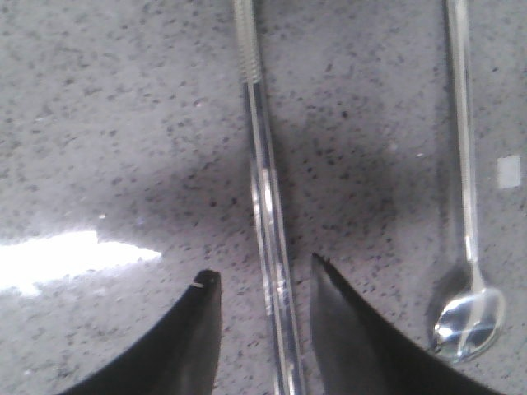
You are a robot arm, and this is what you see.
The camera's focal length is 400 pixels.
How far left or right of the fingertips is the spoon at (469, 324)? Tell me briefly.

About 9.5 centimetres right, I think.

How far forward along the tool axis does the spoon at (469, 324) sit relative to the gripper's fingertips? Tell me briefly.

Looks like 6.0 centimetres.

